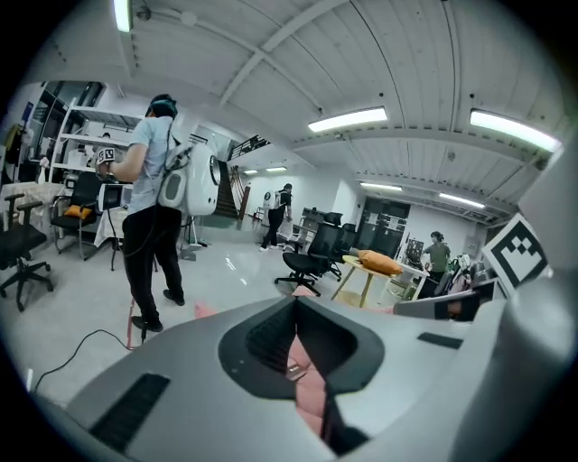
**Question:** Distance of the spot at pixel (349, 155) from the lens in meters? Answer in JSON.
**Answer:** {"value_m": 3.07}

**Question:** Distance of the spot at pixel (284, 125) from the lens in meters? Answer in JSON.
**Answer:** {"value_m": 2.58}

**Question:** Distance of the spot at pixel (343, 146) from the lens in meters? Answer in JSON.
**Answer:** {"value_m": 2.76}

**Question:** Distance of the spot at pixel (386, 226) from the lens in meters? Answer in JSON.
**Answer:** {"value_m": 4.46}

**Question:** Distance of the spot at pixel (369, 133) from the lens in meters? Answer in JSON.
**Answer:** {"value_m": 1.91}

